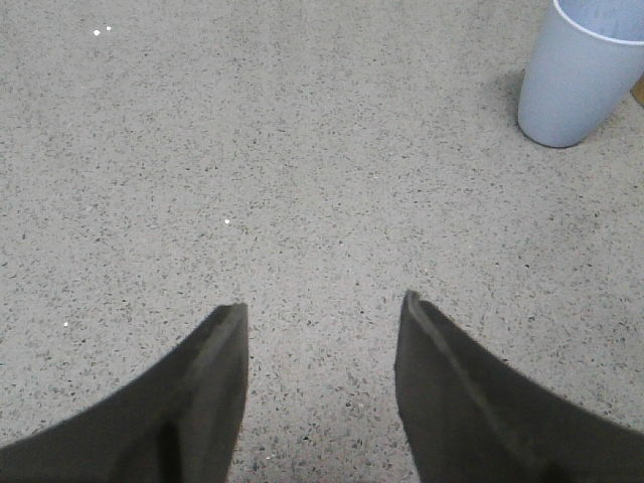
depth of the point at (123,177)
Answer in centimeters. About 36.1 cm.
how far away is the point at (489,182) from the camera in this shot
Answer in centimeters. About 36.9 cm.
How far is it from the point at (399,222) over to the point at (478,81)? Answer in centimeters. About 17.4 cm.
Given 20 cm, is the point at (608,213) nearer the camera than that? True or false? False.
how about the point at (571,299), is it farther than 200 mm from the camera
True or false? True.
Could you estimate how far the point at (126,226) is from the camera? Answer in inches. About 13.3 in.
